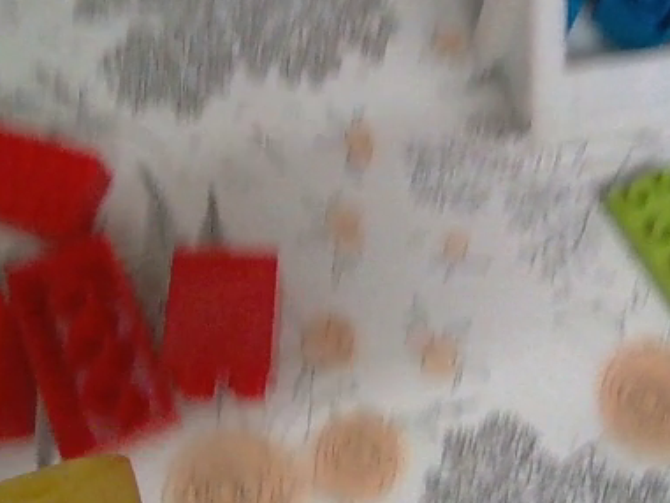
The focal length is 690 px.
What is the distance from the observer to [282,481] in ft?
0.733

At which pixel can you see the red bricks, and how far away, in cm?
[72, 338], 21.6 cm

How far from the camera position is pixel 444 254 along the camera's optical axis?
251mm

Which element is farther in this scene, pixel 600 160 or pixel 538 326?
pixel 600 160

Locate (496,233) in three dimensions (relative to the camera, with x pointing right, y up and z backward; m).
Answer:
(0.061, 0.007, -0.254)

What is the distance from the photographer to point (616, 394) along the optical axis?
233 millimetres

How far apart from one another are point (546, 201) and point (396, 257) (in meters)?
0.064

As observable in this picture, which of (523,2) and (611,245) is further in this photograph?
(611,245)

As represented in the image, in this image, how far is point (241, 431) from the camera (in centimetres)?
22.9

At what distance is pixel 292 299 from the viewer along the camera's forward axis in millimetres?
244

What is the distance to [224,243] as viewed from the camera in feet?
0.824

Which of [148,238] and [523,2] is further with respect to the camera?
[148,238]

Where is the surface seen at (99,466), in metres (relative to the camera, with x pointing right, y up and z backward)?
(-0.029, -0.027, -0.090)

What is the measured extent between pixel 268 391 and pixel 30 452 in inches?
2.96

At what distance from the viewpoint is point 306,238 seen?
9.94 inches

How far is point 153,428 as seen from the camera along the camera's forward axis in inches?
8.42

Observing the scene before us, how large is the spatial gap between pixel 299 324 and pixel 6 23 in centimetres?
17.0

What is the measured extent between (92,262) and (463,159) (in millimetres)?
138
